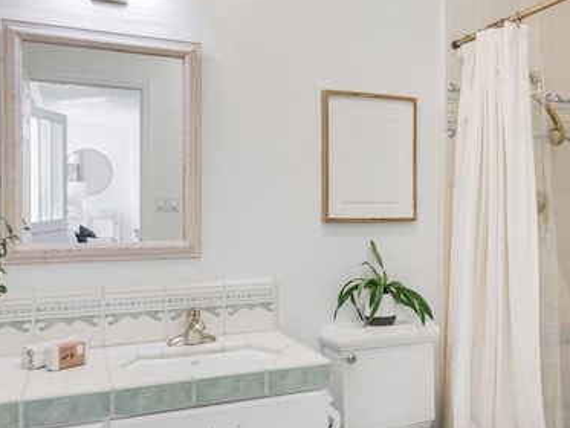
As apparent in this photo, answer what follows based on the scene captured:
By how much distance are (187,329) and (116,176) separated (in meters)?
0.58

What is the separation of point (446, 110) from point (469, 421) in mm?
1306

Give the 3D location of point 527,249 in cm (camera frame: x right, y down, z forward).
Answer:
(90, 13, 212)

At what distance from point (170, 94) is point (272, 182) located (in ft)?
1.58

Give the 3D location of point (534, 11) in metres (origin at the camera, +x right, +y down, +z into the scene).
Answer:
(0.92, -0.75, 2.15)

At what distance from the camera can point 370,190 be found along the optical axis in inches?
96.2

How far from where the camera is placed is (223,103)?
89.6 inches

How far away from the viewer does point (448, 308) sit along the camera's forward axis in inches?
97.2

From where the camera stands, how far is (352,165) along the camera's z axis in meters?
2.43

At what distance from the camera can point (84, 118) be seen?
2.12m

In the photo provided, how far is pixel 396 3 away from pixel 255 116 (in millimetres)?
798

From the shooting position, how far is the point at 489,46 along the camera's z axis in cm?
229

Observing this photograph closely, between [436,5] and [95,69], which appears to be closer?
[95,69]

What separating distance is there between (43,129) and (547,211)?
5.94ft

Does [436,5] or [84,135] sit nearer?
[84,135]

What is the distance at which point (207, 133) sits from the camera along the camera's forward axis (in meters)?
2.25

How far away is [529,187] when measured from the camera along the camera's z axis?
2.14 m

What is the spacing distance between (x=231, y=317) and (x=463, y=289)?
913 mm

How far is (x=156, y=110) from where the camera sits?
219 centimetres

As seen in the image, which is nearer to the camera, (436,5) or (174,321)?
(174,321)

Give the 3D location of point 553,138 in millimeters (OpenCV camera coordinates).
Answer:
(1141, -325, 2436)
